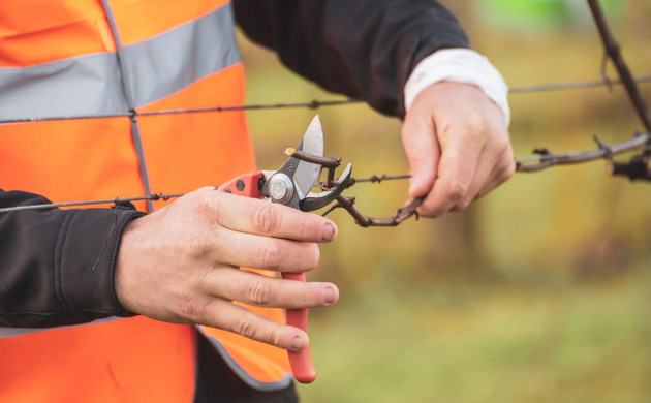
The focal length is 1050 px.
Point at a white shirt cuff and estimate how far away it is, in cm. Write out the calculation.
Location: (459, 73)
Edges: (413, 69), (505, 83)
Span in the image = sqrt((505 - 413)^2 + (83 - 69)^2) = 93 px
Actual span ≈ 8.5 cm
Depth = focal length * actual span / span in the image = 1050 * 8.5 / 93 = 96.0 cm
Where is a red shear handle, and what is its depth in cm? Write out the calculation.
Location: (293, 315)
Edges: (242, 175), (312, 381)
Span in the image = sqrt((312 - 242)^2 + (381 - 175)^2) = 218 px
Actual span ≈ 15.5 cm
Depth = focal length * actual span / span in the image = 1050 * 15.5 / 218 = 74.7 cm
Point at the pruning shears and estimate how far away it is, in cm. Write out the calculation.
Location: (296, 197)
Edges: (300, 381), (314, 117)
Span in the image = sqrt((314 - 300)^2 + (381 - 117)^2) = 264 px
Actual span ≈ 18.8 cm
Depth = focal length * actual span / span in the image = 1050 * 18.8 / 264 = 74.8 cm
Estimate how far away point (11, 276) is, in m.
0.708
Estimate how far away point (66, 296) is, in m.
0.714
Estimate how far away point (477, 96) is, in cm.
93.2
